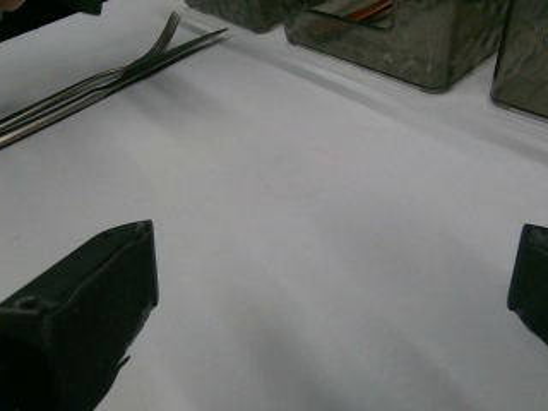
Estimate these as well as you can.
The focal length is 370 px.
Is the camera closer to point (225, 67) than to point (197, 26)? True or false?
True
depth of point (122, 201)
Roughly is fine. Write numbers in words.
Twenty-two centimetres
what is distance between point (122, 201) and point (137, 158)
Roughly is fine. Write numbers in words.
Four centimetres
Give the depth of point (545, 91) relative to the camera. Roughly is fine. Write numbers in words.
Eighteen centimetres
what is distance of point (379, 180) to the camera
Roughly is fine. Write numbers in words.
Eighteen centimetres
